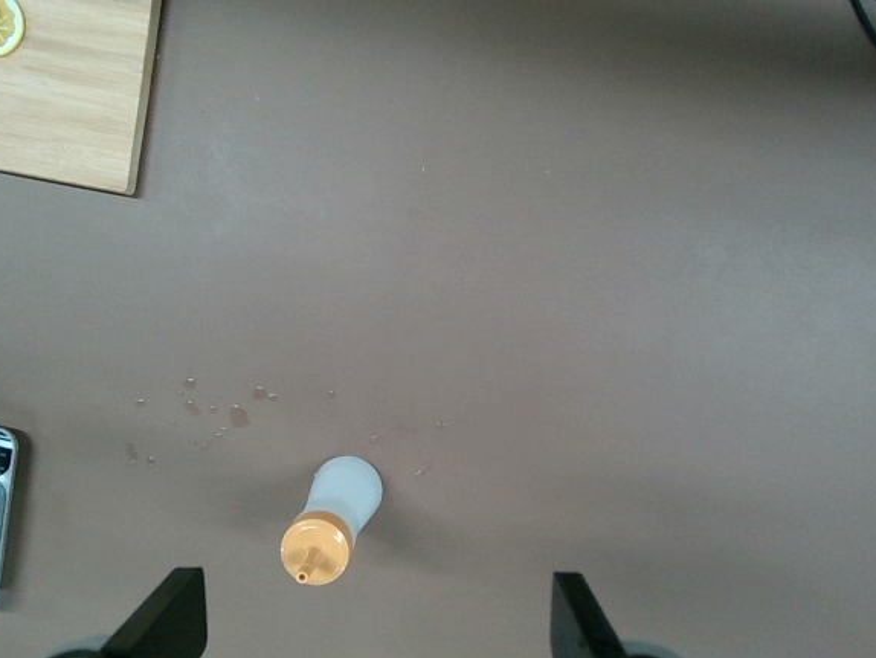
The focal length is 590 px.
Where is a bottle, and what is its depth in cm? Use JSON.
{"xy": [345, 492], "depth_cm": 52.4}
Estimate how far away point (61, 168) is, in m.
0.57
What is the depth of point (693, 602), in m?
0.60
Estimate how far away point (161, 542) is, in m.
0.62
